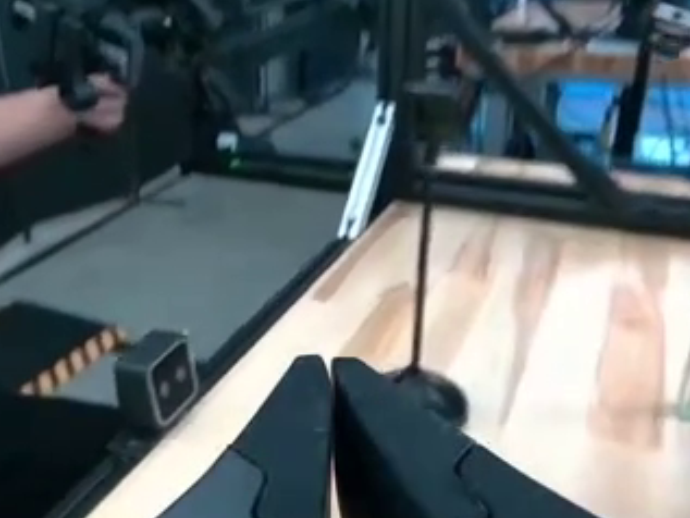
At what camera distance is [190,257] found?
2.641 meters

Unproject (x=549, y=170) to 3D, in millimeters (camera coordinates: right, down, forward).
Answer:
(235, -102, 853)

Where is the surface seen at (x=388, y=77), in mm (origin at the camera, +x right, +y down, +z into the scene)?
(43, -187, 743)

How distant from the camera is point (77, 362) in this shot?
1973 mm

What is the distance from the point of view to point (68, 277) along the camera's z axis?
2485 mm

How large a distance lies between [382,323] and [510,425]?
0.468 feet

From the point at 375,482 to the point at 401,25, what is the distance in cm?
68.8

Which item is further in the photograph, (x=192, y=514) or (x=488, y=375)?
(x=488, y=375)

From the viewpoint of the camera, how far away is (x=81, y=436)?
2.036ft

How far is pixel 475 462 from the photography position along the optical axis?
7.3 cm

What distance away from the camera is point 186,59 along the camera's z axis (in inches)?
31.32

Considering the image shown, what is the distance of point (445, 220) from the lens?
29.37 inches

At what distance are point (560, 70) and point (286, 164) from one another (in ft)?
3.381

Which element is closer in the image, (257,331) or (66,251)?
(257,331)

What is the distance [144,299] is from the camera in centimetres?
235.5

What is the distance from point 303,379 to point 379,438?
2.0 cm

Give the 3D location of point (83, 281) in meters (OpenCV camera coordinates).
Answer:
(-0.936, 0.081, 2.451)

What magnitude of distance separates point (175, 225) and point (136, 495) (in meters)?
2.624

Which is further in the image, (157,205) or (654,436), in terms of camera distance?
(157,205)

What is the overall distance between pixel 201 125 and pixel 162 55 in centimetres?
10.4

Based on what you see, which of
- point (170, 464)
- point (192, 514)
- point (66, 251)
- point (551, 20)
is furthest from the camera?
point (66, 251)

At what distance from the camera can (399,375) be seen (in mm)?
473

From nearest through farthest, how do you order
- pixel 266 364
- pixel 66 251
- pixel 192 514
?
1. pixel 192 514
2. pixel 266 364
3. pixel 66 251
